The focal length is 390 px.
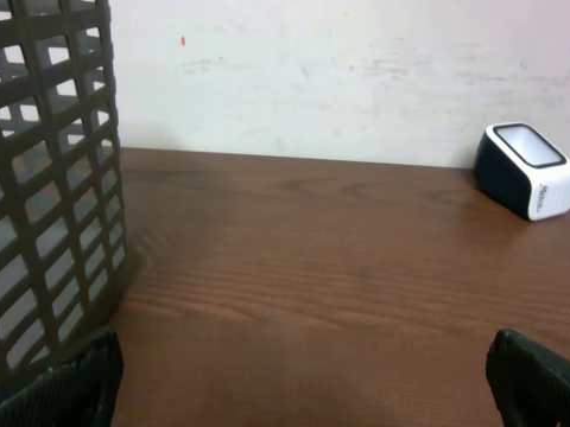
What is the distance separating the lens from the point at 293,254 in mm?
411

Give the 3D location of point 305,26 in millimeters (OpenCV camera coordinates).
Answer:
(30, -260, 535)

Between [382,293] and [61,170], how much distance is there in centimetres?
27.7

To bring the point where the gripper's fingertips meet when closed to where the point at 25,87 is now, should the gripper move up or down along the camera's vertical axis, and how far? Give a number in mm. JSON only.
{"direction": "up", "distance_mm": 93}

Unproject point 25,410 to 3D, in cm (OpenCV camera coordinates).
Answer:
(-4.5, 3.4, 6.8)

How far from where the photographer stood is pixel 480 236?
43.9 centimetres

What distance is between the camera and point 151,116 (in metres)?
0.627

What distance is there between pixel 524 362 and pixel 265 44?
0.553m

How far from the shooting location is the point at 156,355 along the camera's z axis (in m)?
0.301

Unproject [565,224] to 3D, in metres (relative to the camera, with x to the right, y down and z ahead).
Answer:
(0.353, 0.014, 0.464)

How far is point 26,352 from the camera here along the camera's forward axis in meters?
0.216

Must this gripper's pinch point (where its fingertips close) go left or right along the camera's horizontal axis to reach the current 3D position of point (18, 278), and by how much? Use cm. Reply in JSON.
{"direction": "left", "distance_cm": 13.8}

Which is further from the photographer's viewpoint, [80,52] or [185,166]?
[185,166]

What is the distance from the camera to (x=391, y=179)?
56.5 cm

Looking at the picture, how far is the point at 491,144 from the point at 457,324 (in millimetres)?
276

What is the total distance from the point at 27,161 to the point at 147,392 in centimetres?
17.4

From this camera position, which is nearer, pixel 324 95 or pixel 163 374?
pixel 163 374

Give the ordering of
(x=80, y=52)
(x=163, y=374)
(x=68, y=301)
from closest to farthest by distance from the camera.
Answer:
(x=80, y=52), (x=68, y=301), (x=163, y=374)

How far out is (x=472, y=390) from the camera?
0.273m

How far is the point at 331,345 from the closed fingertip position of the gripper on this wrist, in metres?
0.228

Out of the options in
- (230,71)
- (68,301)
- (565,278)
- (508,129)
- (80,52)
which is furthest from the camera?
(230,71)

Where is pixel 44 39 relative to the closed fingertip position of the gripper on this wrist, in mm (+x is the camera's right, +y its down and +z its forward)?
(-121, -119, 98)

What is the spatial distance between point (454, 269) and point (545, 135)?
1.108 feet

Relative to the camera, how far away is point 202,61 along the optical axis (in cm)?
57.5

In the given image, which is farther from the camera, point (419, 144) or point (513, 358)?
point (419, 144)

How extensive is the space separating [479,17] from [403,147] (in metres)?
0.202

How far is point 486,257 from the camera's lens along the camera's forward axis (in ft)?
1.332
